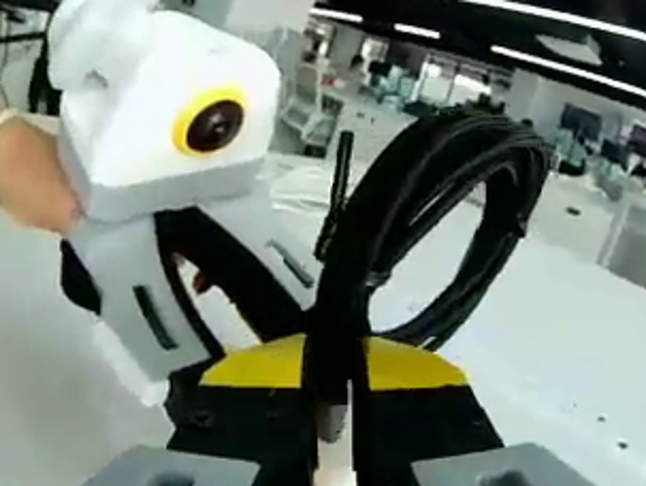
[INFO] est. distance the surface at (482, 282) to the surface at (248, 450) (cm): 11.9
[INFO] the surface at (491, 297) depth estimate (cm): 48.6
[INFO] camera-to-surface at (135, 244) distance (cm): 14.9
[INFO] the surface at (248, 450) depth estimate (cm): 7.1
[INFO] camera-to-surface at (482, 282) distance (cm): 16.3
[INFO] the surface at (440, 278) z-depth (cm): 50.1
